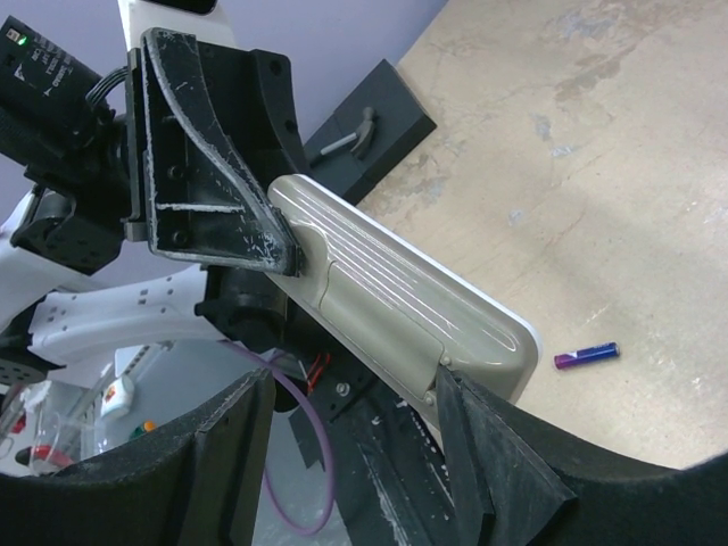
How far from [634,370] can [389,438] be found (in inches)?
8.23

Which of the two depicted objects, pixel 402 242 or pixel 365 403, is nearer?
pixel 402 242

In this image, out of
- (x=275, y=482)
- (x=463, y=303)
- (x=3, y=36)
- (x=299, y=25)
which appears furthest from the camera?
(x=299, y=25)

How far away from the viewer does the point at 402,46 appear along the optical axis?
0.69 m

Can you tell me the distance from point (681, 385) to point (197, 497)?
0.32 meters

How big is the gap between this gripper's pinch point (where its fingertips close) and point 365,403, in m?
0.34

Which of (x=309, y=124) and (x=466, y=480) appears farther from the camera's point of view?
(x=309, y=124)

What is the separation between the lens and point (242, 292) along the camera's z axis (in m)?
0.44

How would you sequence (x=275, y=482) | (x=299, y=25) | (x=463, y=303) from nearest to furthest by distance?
(x=463, y=303)
(x=275, y=482)
(x=299, y=25)

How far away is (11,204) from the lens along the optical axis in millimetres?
629

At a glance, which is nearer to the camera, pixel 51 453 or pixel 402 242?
pixel 402 242

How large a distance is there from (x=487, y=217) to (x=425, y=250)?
71 mm

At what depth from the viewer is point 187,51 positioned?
215 millimetres

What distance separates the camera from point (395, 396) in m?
0.45

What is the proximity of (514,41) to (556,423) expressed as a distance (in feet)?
1.33

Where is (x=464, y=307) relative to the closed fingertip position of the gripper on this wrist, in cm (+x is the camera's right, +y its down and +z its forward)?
(3.4, -1.7, 0.5)

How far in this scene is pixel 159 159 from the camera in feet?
0.72

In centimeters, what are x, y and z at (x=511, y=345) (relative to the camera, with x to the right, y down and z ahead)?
(4.3, 2.1, 14.4)

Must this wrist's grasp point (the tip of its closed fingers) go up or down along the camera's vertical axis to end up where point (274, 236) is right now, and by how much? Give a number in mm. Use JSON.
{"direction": "up", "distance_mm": 42}

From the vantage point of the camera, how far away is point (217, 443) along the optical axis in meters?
0.09

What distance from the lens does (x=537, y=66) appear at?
49.9cm

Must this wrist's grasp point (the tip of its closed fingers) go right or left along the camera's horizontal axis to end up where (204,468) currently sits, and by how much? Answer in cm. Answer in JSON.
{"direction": "left", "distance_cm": 2.4}

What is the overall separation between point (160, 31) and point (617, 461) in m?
0.23

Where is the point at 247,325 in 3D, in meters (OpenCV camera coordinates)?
(-0.105, 0.048, 0.443)

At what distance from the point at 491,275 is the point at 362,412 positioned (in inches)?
6.94

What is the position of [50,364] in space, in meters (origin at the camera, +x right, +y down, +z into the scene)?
(-0.317, 0.092, 0.492)

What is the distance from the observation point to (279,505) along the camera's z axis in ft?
1.60
